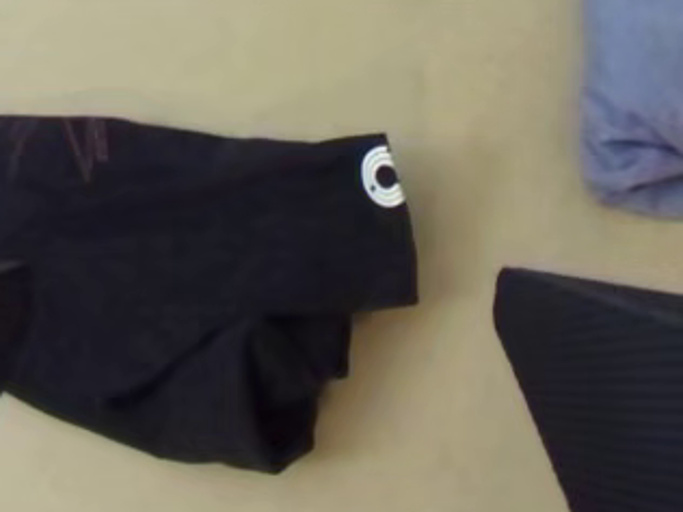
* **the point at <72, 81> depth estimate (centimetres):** 44.3
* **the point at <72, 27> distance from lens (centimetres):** 45.9
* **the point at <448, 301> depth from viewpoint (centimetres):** 37.1
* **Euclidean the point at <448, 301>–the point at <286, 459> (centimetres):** 11.3
